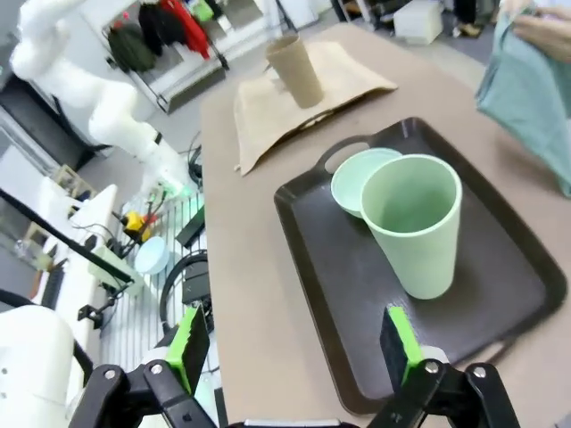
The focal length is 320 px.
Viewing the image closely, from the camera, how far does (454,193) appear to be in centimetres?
25.1

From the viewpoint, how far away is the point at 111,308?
84.9 cm

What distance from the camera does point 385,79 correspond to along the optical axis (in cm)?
64.1

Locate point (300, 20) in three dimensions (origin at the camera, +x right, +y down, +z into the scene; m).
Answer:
(0.134, -2.524, 3.528)

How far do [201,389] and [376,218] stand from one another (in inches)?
19.88

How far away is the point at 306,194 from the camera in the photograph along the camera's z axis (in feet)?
1.784

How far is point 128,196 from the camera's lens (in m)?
2.936

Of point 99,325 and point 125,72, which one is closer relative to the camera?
point 99,325

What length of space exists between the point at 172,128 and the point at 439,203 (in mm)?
3586

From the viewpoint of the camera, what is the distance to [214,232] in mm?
605

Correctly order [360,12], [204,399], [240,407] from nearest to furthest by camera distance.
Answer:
[240,407]
[204,399]
[360,12]

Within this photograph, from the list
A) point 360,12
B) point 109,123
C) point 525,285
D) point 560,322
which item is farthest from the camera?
point 360,12

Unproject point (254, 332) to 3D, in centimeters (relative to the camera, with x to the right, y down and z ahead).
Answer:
(-4.9, 15.6, 43.8)

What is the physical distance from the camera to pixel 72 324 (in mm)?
810

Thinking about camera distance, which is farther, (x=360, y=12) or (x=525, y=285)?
(x=360, y=12)

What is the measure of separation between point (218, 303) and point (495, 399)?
0.467 m

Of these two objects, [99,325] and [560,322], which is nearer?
[560,322]

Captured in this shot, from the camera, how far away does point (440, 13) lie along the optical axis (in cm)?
211.6

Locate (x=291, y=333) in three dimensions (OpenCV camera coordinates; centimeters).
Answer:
(0.2, 14.9, 41.0)

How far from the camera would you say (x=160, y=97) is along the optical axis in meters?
4.000

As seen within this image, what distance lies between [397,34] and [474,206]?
254.0cm

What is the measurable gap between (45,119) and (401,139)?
19.150 ft

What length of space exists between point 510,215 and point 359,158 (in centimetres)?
23.0
